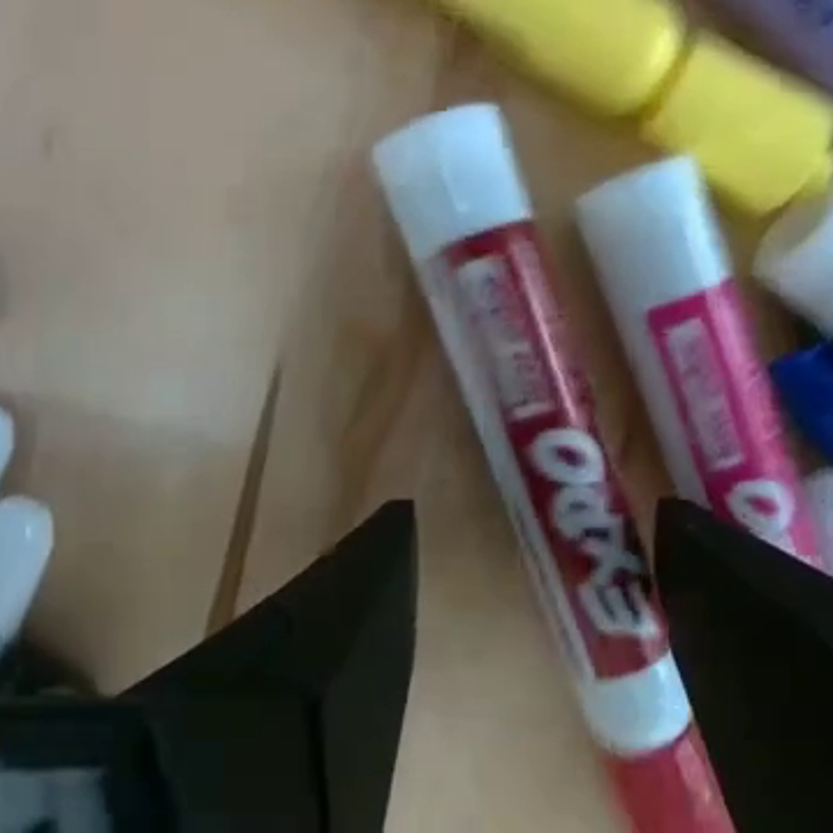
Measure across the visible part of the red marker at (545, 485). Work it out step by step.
Actual size ≈ 1.6 cm
Edges: (502, 501), (608, 463)
Size in the image = sqrt((608 - 502)^2 + (501 - 463)^2) = 113 px
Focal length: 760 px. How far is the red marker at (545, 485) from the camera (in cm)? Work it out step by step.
Distance from the camera = focal length * actual size / size in the image = 760 * 1.6 / 113 = 10.8 cm
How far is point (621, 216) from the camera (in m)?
0.10
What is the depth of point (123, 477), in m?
0.11
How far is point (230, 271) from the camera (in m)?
0.11
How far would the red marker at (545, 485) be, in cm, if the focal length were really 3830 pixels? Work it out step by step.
Distance from the camera = focal length * actual size / size in the image = 3830 * 1.6 / 113 = 54.2 cm
